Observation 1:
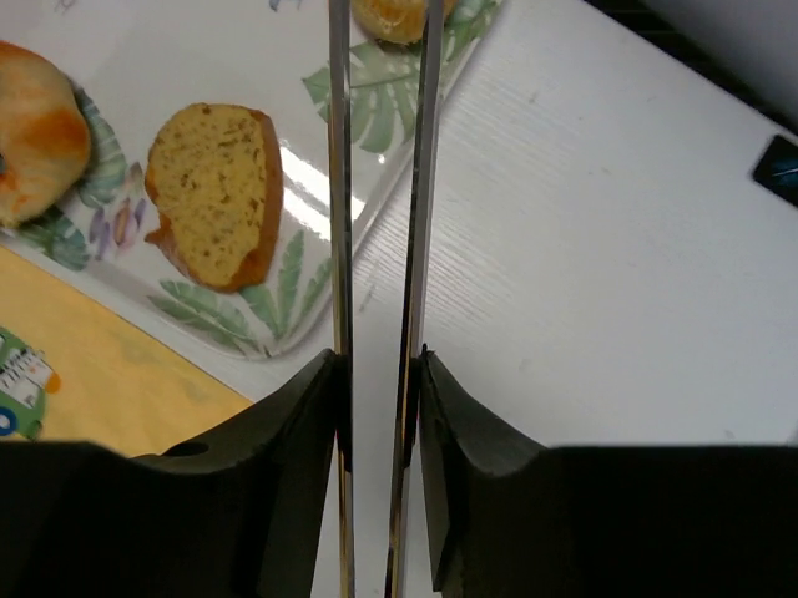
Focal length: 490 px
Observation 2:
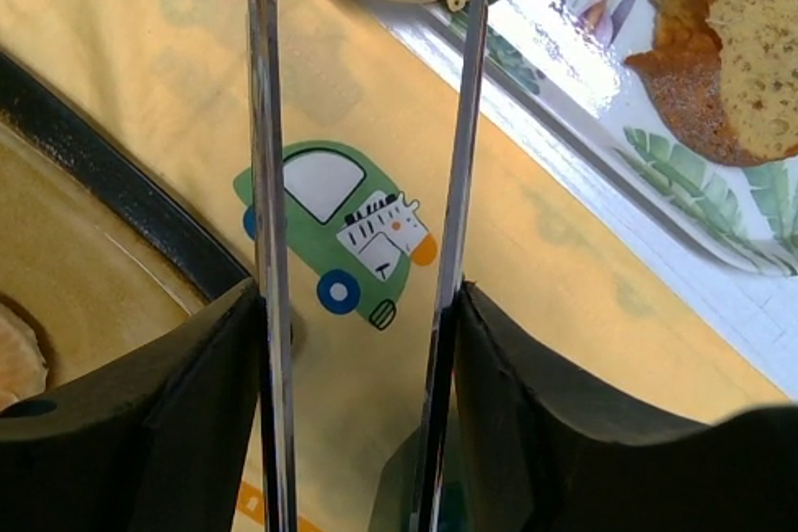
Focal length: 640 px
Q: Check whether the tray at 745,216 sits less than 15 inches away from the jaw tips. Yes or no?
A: Yes
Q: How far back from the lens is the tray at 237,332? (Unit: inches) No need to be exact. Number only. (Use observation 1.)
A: 12
